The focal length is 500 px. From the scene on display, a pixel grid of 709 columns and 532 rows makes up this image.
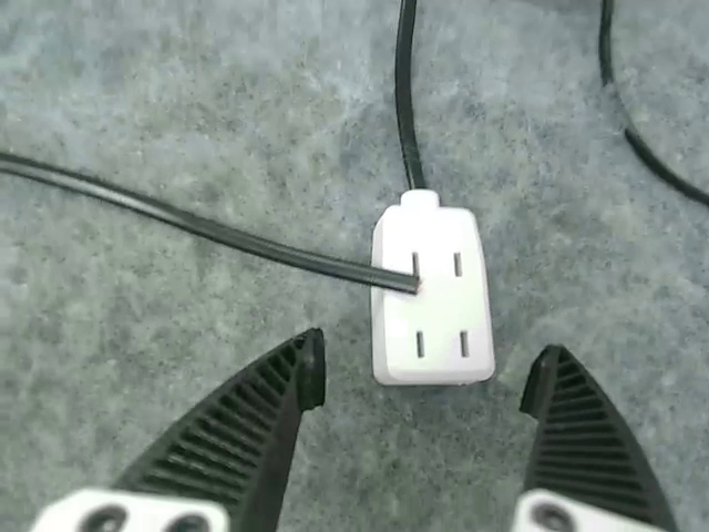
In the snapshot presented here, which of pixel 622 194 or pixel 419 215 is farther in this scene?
pixel 622 194

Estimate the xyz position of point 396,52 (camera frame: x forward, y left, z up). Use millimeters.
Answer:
(165, -10, 71)

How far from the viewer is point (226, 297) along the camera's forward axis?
5.64 inches

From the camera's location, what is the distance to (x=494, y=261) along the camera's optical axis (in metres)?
0.160

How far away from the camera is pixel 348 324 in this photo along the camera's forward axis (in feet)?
0.486

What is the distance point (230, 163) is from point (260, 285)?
0.038 m

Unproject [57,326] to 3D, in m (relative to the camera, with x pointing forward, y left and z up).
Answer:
(0.134, 0.083, -0.016)

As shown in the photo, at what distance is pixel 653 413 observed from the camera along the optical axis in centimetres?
16.0

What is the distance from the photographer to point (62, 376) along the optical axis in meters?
0.132

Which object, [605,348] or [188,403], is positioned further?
[605,348]

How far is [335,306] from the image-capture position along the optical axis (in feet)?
0.487

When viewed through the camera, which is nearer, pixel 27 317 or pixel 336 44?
pixel 27 317

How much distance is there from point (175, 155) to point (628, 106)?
0.512 ft

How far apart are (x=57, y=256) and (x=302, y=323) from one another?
6.9cm

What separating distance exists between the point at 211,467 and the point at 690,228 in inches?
6.80

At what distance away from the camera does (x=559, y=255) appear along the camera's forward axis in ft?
0.539

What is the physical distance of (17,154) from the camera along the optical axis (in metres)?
0.140

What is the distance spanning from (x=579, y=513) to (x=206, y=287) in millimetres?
108

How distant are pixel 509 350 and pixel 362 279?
55mm

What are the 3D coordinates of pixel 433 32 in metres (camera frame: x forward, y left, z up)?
(0.172, -0.023, 0.080)

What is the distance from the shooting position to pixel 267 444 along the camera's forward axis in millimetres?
92
